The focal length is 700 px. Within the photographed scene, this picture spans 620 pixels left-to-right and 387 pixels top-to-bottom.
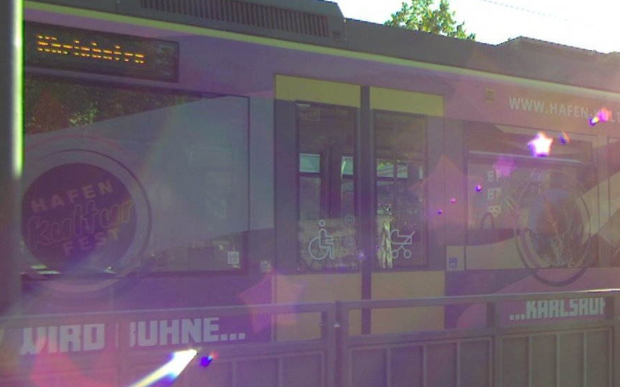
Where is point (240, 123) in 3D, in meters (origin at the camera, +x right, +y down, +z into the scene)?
(-0.49, -0.49, 5.21)

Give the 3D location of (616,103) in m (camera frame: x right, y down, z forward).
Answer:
(3.12, -0.89, 6.83)

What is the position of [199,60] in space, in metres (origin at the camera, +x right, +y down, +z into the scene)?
(-0.76, -0.90, 5.12)

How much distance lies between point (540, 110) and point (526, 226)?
1063 millimetres

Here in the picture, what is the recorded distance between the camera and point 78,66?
480 centimetres

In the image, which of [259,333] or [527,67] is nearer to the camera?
[259,333]

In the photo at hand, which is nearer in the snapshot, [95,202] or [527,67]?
[95,202]

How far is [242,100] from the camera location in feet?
17.1

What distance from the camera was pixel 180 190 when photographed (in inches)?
196

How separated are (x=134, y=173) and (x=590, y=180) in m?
4.29

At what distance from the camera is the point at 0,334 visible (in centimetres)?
448

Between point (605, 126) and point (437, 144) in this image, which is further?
point (605, 126)

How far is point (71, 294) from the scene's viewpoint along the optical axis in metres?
4.66

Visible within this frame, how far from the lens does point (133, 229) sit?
15.9ft

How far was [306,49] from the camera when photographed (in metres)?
5.46

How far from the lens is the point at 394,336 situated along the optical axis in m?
5.62

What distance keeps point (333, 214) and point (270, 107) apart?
92 centimetres

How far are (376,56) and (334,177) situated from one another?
1.05m

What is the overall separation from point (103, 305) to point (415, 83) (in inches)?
116

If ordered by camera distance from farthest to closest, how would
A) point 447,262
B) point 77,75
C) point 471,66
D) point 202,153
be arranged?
point 471,66 > point 447,262 > point 202,153 > point 77,75

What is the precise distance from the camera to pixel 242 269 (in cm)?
511

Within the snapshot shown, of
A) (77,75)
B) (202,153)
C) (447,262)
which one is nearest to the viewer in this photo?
(77,75)

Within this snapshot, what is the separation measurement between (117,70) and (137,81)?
0.16 metres
